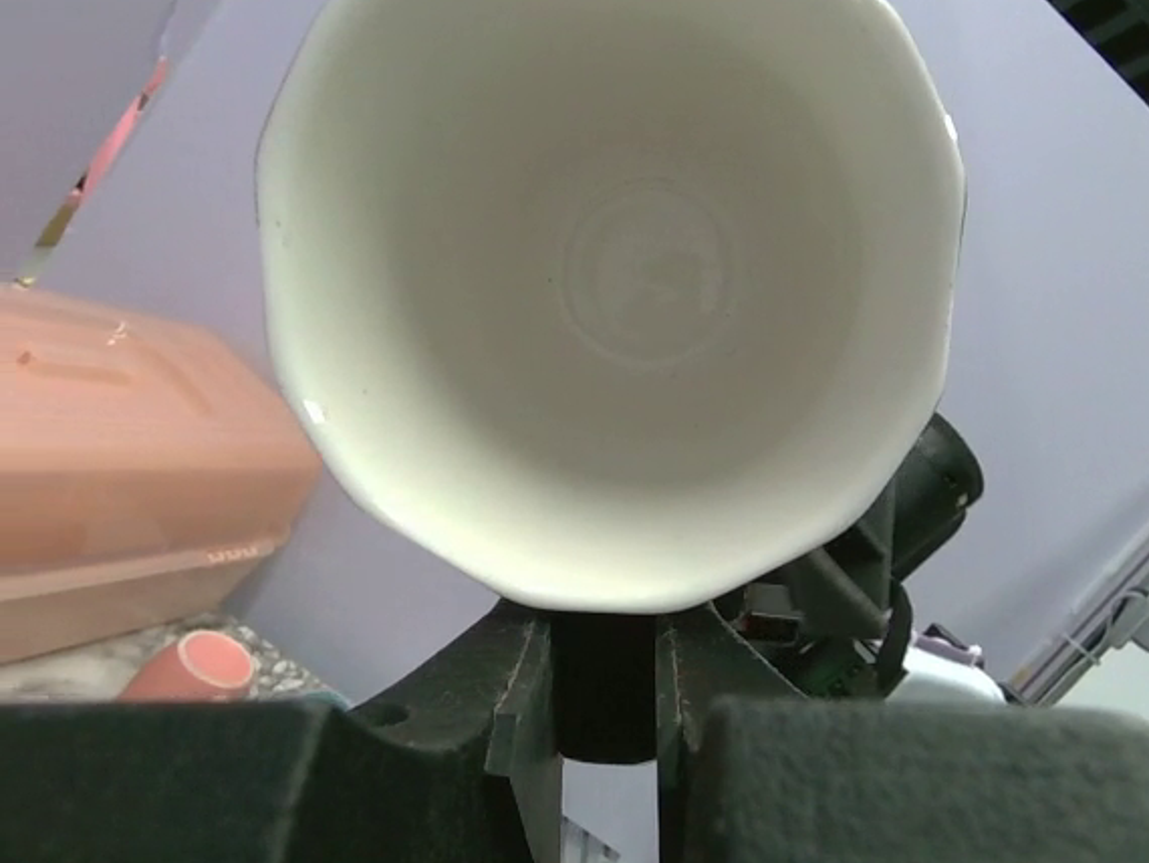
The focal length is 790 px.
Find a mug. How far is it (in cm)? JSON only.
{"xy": [611, 232], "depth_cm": 12.4}
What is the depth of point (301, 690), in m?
0.773
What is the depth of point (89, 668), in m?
0.619
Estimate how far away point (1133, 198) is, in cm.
74.0
